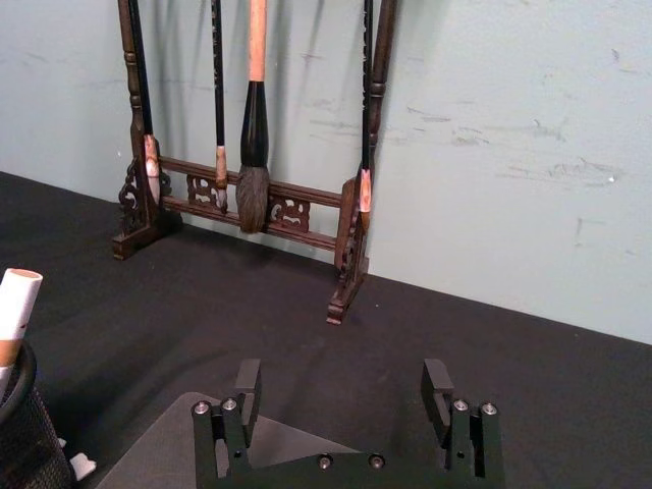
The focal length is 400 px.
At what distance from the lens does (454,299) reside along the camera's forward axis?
1.353ft

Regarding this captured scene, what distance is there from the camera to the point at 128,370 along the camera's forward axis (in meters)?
0.30

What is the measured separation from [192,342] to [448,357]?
0.711 ft

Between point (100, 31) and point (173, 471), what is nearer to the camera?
point (173, 471)

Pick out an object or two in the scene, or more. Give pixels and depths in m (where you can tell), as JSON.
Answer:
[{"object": "white water-based marker", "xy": [15, 307]}, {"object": "tall dark wooden brush rack", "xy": [288, 232], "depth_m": 0.399}, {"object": "black wire-mesh pen holder", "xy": [30, 437]}]

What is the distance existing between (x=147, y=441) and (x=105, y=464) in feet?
0.08

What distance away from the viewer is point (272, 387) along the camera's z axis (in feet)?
0.98

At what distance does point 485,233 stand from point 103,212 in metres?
0.48

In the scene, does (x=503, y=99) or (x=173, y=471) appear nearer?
(x=173, y=471)

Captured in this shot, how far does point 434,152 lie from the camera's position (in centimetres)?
36.9

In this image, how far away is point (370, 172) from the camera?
1.118ft

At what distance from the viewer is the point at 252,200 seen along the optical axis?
1.210 ft

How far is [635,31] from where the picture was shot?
0.926 ft

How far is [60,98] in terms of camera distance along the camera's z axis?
21.04 inches

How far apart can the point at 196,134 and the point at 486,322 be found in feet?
1.24

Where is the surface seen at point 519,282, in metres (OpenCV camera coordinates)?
(0.189, 0.037, 0.387)

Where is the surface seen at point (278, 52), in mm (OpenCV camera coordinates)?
(-44, -188, 390)

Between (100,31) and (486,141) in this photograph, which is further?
(100,31)
